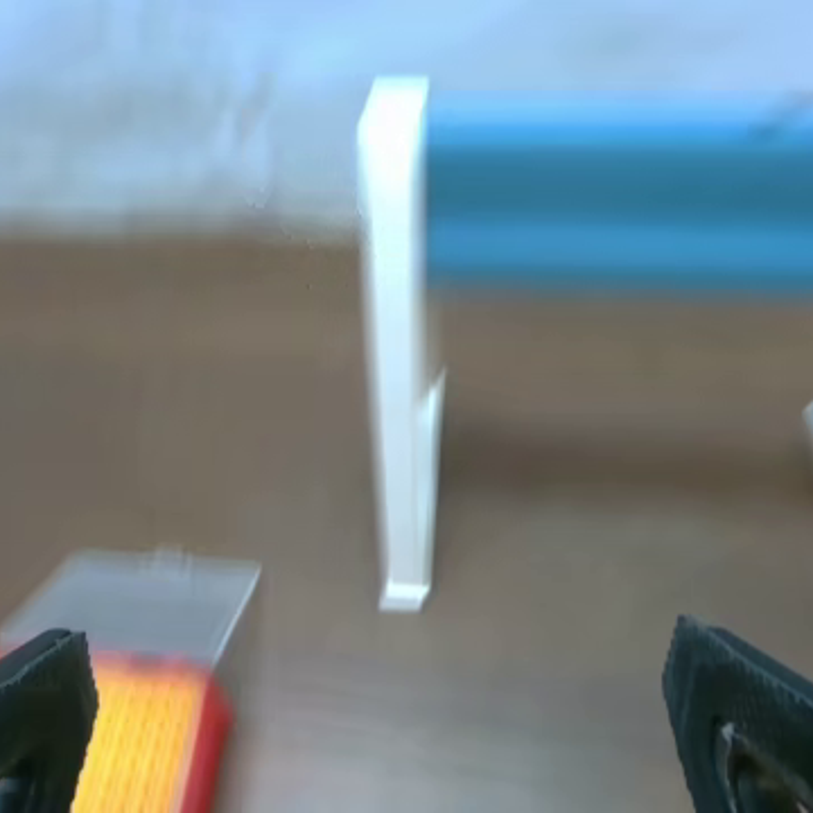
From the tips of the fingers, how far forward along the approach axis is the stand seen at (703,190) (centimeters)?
20.2 centimeters.

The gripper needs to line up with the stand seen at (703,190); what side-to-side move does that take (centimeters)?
Right: 11.3 centimeters.

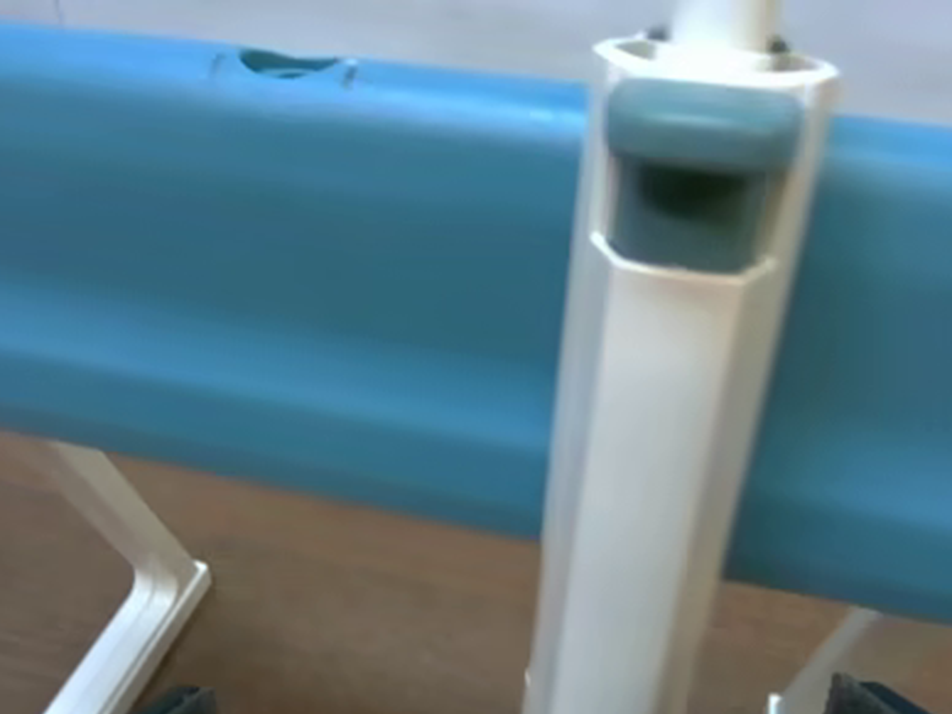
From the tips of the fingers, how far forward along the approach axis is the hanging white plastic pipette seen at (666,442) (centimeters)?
2.0 centimeters.

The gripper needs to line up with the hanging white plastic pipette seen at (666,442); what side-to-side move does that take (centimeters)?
Right: 1.8 centimeters.

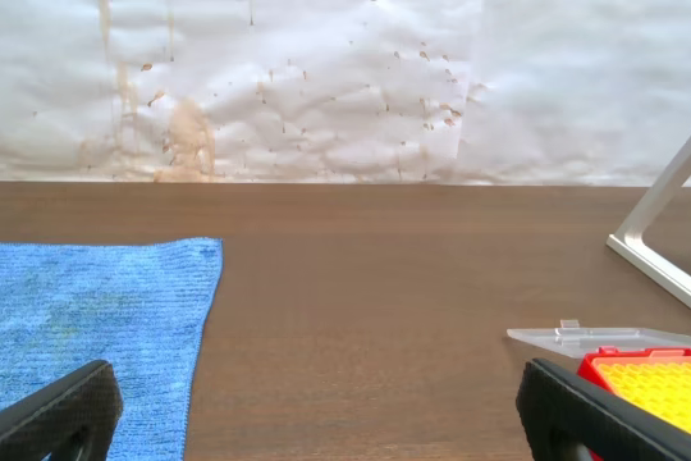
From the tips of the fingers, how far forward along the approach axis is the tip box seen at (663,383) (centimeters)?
12.7 centimeters.

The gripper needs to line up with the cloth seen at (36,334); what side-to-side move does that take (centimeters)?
Left: 23.1 centimeters.

